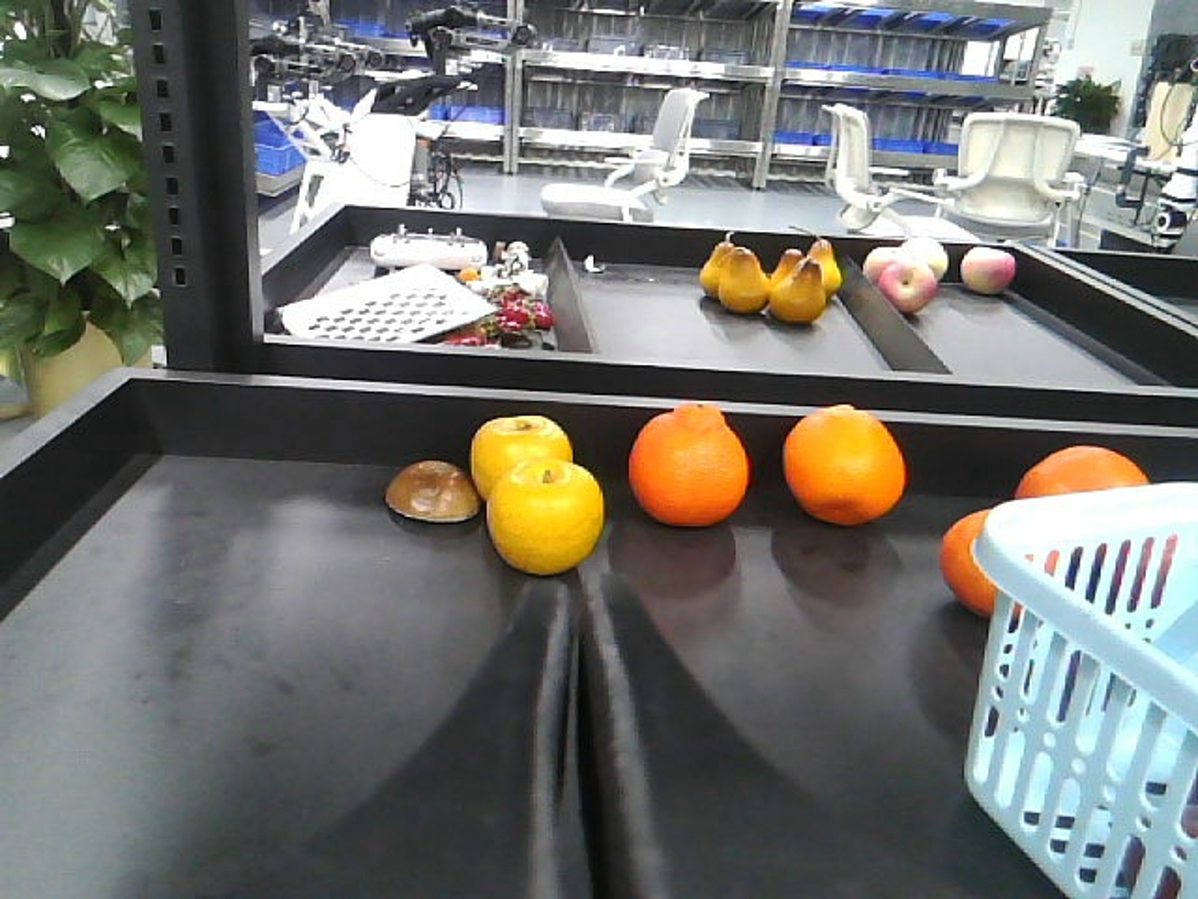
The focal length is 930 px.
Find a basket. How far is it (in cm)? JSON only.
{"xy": [1082, 738], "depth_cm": 39.8}
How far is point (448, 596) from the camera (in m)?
0.620
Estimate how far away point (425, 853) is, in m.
0.063
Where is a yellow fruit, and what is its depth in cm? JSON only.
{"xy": [547, 504], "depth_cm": 63.2}
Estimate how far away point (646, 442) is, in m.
0.739
